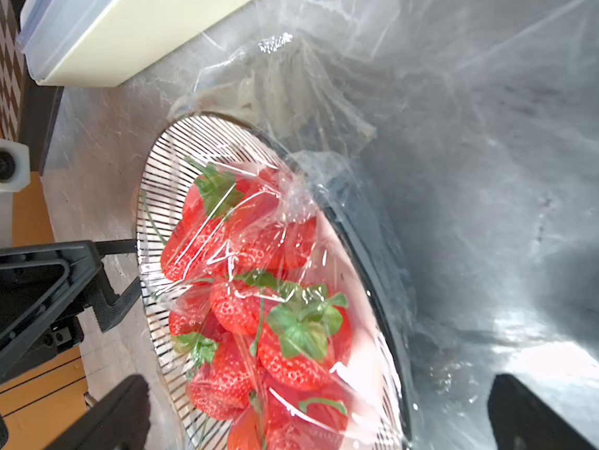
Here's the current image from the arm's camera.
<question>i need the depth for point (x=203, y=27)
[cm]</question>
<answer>20.2 centimetres</answer>
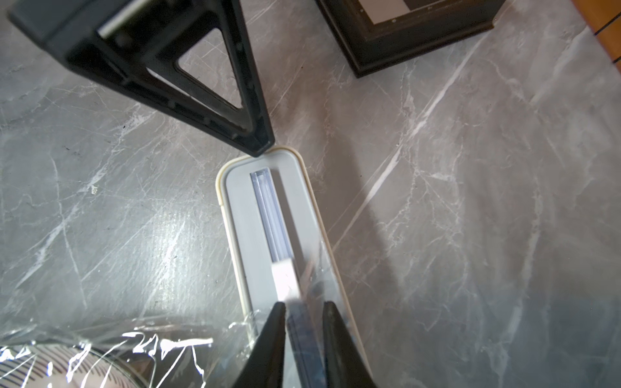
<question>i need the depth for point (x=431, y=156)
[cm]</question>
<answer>19.5 centimetres</answer>
